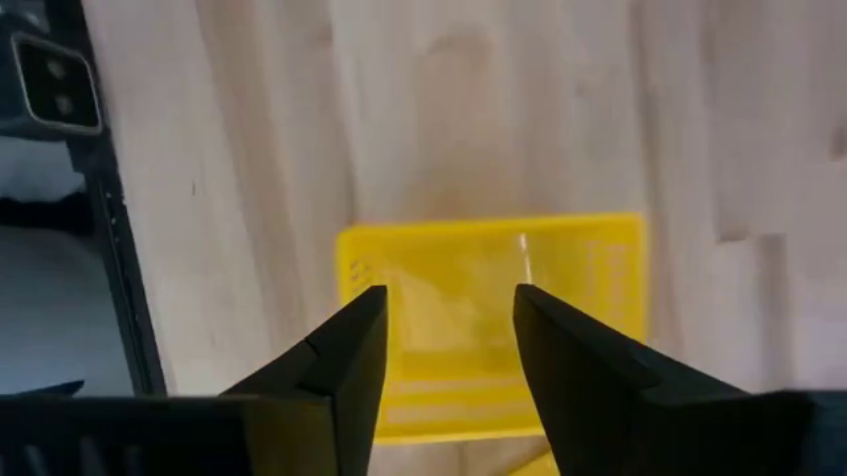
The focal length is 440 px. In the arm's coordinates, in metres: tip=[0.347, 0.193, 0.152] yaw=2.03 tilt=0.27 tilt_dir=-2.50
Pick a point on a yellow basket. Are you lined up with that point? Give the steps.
Yellow basket: at (451, 265)
Where the gripper would land: (451, 244)
Offset right in the picture: about 0.001 m
Offset up in the picture: about -0.013 m
Picture right, in the arm's axes = (cos(yaw), sin(yaw)) = (cos(2.03), sin(2.03)) = (-0.443, 0.896)
Picture up, in the arm's axes = (-sin(yaw), cos(yaw)) = (-0.896, -0.443)
Move = offset right * picture right + offset up * picture up = 0.001 * (-0.443, 0.896) + (-0.013) * (-0.896, -0.443) = (0.011, 0.007) m
Goal = tip + move = (0.347, 0.193) + (0.011, 0.007) = (0.358, 0.200) m
Distance to move = sqrt(0.011^2 + 0.007^2) = 0.013 m
Lined up (within 0.02 m)? 0.013 < 0.02, so yes
